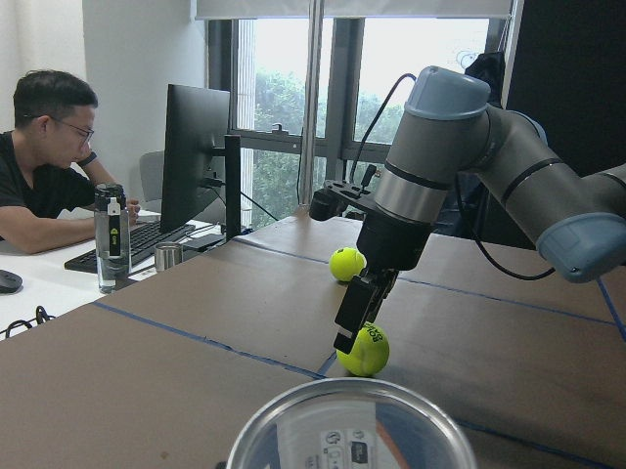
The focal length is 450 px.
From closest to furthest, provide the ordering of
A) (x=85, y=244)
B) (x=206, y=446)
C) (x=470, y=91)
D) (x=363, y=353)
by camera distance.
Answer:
1. (x=470, y=91)
2. (x=206, y=446)
3. (x=363, y=353)
4. (x=85, y=244)

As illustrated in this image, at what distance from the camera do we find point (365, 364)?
0.56m

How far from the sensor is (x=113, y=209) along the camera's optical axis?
94.0 cm

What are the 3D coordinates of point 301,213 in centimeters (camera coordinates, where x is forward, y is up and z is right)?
(138.1, 7.2, -3.6)

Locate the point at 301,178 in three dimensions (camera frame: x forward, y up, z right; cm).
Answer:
(138.0, 17.9, -3.6)

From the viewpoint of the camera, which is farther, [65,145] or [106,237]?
[65,145]

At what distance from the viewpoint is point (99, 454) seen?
0.43 meters

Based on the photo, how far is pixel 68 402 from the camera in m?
0.50

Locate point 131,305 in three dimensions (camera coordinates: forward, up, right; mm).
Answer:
(738, -111, -295)

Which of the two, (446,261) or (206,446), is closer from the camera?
(206,446)

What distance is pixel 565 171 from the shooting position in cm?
43.4

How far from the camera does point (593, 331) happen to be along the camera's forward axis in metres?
0.76

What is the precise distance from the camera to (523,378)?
60.7 cm

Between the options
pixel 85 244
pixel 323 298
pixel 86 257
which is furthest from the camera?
pixel 85 244

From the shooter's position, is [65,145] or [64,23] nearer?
[65,145]

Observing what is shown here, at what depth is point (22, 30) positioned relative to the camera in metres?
2.09

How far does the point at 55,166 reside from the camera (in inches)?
54.99

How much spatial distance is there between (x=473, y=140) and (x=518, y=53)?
161.7 cm

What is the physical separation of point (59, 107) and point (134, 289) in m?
0.81

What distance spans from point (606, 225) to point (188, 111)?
0.85m

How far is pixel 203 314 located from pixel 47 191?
3.190 feet

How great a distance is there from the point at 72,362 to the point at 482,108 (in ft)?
1.83

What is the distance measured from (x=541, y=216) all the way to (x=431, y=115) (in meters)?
0.14
